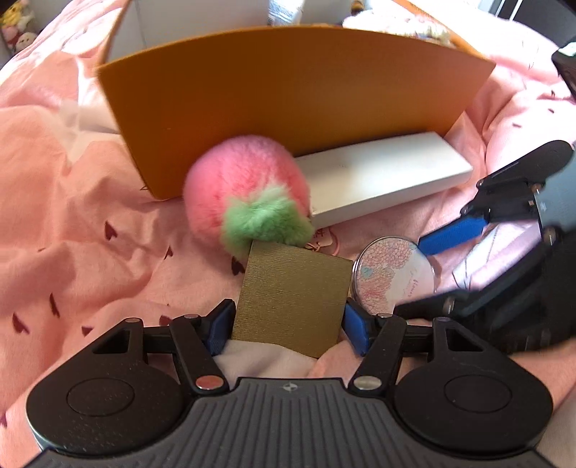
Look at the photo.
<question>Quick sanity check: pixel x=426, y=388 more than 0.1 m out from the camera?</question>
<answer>No.</answer>
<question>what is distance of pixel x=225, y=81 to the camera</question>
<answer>About 0.116 m.</answer>
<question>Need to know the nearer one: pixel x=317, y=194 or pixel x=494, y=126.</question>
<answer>Pixel x=317, y=194.</answer>
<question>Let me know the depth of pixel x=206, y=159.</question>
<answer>About 0.148 m.</answer>
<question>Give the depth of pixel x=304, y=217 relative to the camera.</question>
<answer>About 0.150 m.</answer>
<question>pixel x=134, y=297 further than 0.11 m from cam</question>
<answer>Yes.</answer>
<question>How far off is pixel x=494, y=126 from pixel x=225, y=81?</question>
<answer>About 0.316 m.</answer>
